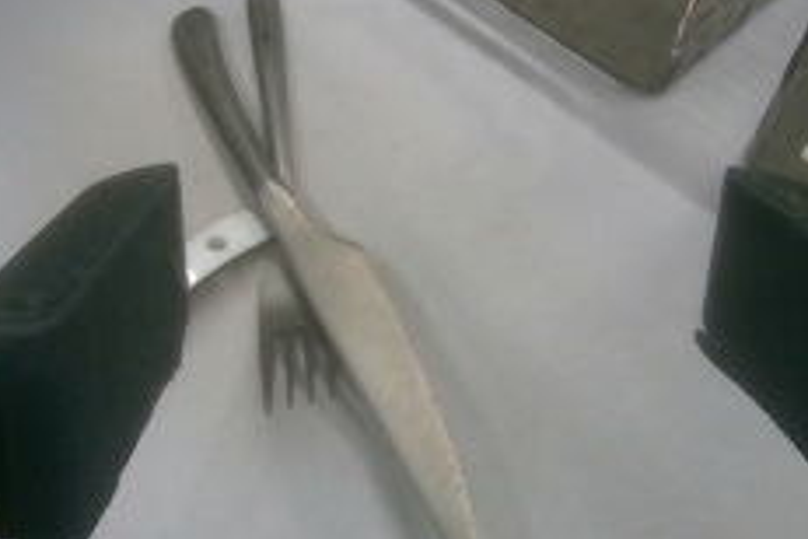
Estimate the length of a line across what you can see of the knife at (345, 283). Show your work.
Physical size ≈ 2.0 cm
Opposite edges: (311, 304), (372, 269)
Apparent size = sqrt((372 - 311)^2 + (304 - 269)^2) = 70 px
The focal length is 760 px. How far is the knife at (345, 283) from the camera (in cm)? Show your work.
Depth = focal length * physical size / apparent size = 760 * 2.0 / 70 = 21.7 cm
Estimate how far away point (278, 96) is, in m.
0.278
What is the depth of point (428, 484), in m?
0.175
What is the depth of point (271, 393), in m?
0.211
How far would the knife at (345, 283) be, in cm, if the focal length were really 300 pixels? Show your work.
Depth = focal length * physical size / apparent size = 300 * 2.0 / 70 = 8.6 cm
